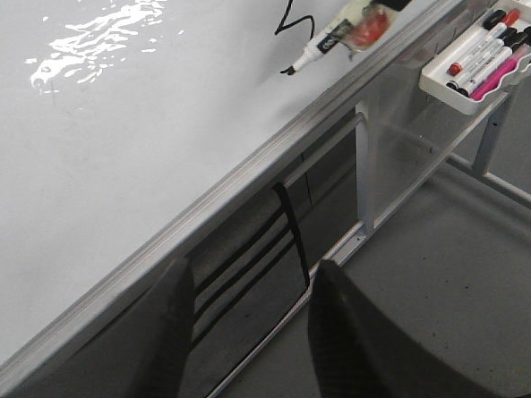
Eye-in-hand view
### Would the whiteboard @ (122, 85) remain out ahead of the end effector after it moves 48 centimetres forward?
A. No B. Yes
A

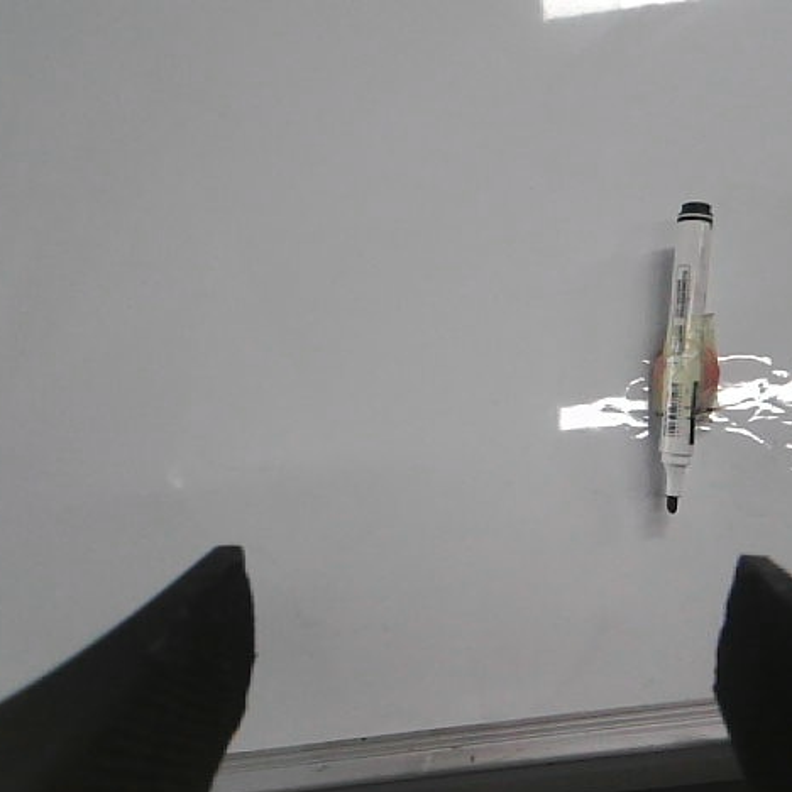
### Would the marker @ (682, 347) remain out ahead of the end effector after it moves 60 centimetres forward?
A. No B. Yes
A

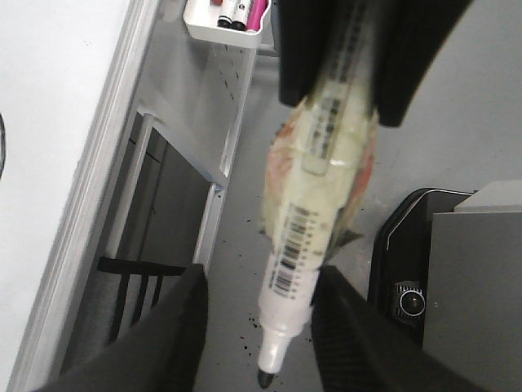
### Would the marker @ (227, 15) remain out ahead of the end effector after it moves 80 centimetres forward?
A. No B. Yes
A

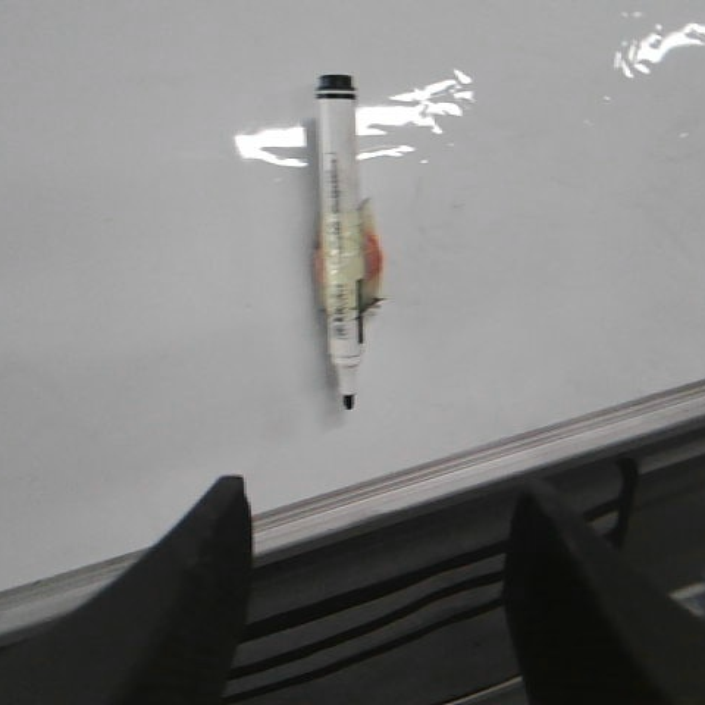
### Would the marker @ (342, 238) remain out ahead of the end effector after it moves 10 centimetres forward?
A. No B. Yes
B

